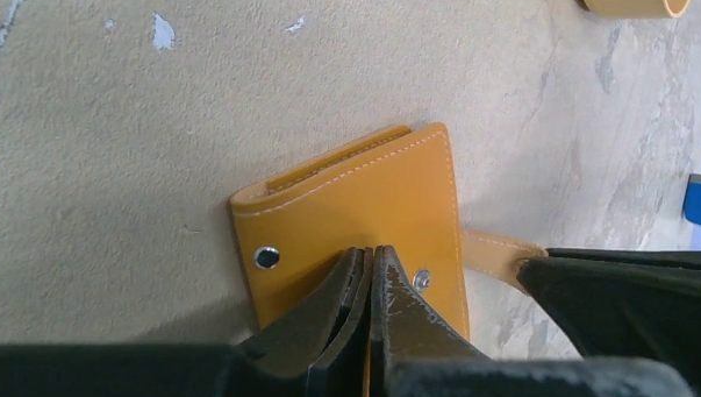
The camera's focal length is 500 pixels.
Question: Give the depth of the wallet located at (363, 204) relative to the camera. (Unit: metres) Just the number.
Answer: 0.153

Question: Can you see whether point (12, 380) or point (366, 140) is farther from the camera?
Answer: point (366, 140)

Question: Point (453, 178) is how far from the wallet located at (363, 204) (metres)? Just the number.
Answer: 0.042

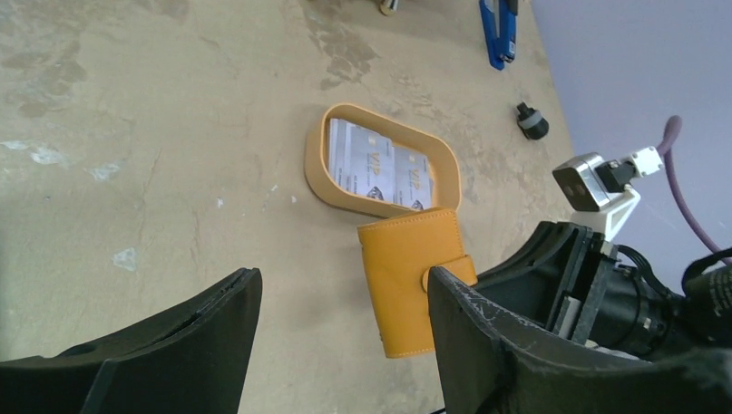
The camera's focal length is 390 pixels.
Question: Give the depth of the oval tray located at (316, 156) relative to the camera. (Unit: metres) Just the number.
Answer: 0.373

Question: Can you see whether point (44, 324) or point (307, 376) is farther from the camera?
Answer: point (307, 376)

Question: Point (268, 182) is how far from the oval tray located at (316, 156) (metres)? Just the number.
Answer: 0.052

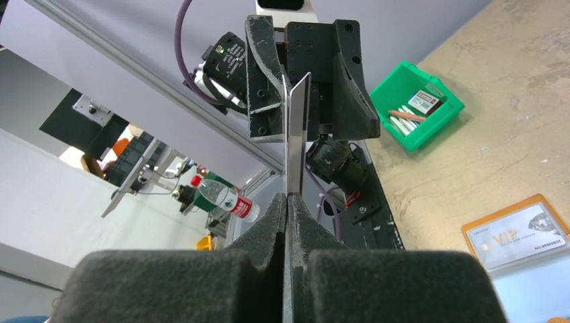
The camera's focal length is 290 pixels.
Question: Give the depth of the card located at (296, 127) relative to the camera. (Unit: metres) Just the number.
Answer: 0.156

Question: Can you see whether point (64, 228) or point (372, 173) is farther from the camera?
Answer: point (64, 228)

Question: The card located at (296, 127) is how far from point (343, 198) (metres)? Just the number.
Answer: 0.521

